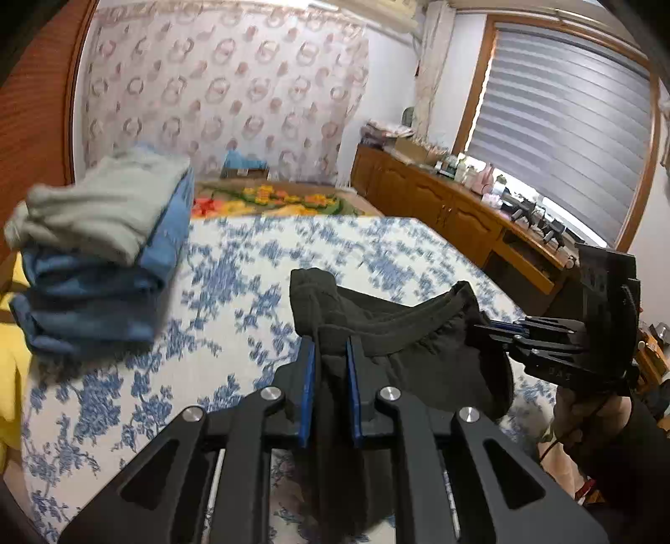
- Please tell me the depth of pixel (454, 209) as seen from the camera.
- 1.395 m.
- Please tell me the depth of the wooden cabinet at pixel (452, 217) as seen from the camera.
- 1.408 m.
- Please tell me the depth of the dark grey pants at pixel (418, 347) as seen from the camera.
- 0.189 m.
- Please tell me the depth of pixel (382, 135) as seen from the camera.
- 1.825 m.
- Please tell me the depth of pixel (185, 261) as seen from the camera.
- 0.272 m.
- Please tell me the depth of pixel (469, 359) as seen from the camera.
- 0.193 m.
